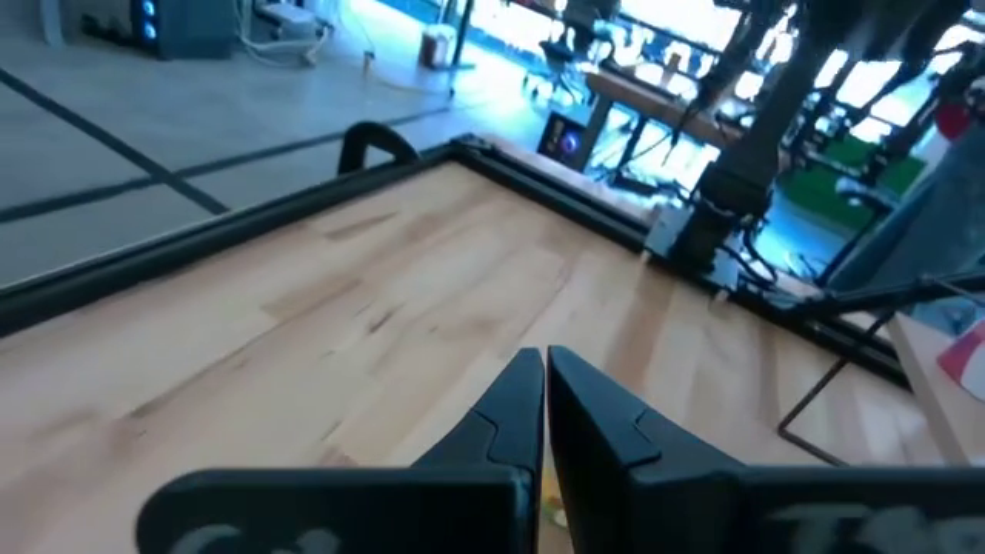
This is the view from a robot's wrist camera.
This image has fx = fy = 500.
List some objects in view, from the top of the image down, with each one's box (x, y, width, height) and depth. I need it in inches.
black office chair: [523, 28, 62, 75], 168.1 in
black computer tower: [537, 108, 49, 58], 109.8 in
wooden desk: [0, 165, 936, 389], 15.6 in
wooden desk: [886, 315, 99, 150], 10.8 in

